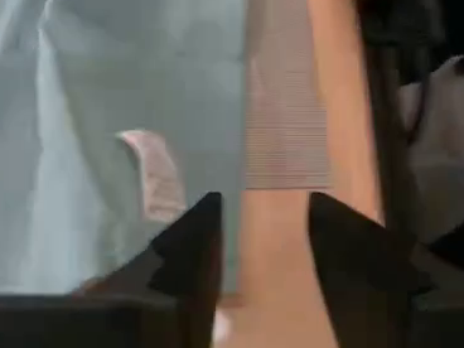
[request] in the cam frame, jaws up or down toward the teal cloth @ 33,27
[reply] up
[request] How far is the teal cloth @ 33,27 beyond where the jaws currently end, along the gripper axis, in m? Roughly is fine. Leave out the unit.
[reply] 0.11
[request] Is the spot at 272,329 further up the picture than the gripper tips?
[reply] no
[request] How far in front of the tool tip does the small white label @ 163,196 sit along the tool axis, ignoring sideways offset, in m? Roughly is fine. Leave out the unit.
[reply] 0.07
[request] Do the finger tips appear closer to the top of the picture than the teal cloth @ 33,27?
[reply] no
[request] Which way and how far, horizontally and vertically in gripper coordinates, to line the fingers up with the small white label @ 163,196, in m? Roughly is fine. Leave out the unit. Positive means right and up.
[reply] -0.04, -0.03
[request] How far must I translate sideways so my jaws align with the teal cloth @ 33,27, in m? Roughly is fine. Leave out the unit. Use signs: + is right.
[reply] -0.11
